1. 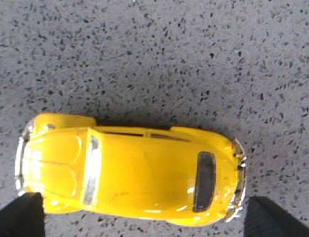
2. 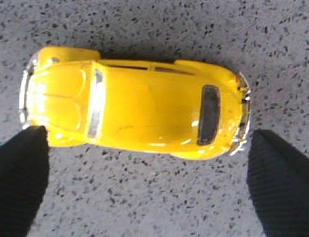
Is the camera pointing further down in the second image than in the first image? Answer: yes
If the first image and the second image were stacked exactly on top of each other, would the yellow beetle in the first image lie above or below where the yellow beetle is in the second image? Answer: below
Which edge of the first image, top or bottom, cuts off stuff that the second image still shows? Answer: bottom
